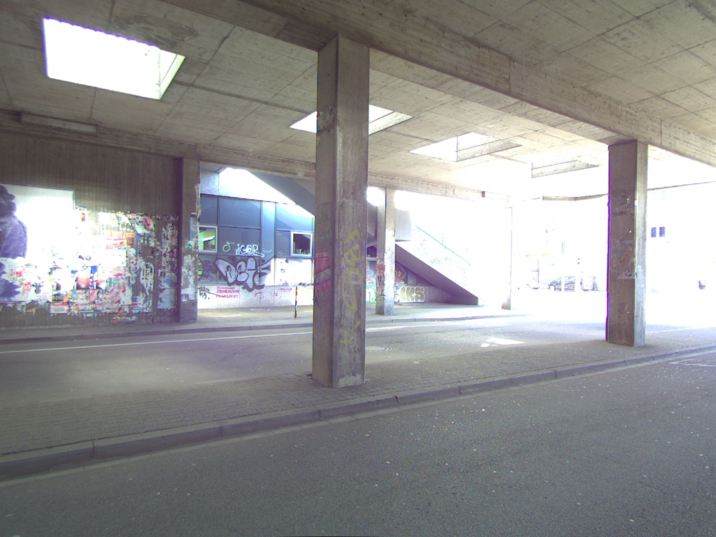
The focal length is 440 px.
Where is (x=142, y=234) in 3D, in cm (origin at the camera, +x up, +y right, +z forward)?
(89, -580, 1157)

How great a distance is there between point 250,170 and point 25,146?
21.8ft

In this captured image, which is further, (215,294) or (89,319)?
(215,294)

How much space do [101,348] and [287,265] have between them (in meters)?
10.2

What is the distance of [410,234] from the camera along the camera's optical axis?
19.0 metres

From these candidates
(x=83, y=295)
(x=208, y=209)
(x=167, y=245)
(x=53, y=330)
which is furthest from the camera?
(x=208, y=209)

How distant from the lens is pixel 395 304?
18.5m

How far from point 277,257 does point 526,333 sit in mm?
9972

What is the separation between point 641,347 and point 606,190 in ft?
10.5

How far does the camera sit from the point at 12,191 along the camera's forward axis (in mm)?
9921

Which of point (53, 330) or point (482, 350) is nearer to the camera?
point (482, 350)

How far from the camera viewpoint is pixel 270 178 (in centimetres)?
1528

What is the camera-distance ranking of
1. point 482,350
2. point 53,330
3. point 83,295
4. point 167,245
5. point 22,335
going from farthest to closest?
point 167,245 > point 83,295 > point 53,330 > point 22,335 > point 482,350

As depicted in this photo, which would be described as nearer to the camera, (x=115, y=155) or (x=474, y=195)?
(x=115, y=155)

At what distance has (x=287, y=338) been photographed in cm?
961

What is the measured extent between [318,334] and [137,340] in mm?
5550

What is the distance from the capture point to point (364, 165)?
213 inches

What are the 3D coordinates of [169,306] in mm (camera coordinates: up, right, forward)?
(-1015, -5254, 11958)

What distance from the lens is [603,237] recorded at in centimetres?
982

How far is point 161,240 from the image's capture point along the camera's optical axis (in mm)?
11844

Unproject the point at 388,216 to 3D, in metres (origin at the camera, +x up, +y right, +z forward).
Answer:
(1.82, 1.07, 16.10)

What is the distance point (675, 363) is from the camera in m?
7.70

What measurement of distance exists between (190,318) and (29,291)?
12.5 feet
